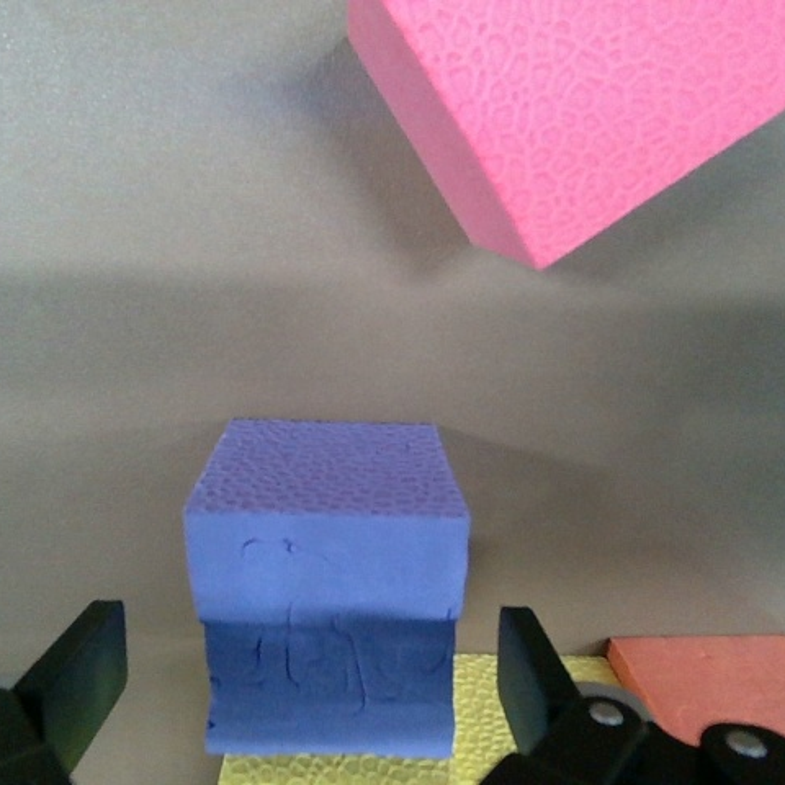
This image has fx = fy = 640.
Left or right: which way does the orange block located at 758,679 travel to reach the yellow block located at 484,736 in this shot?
left
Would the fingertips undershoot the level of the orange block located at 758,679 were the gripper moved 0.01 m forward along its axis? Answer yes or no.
yes
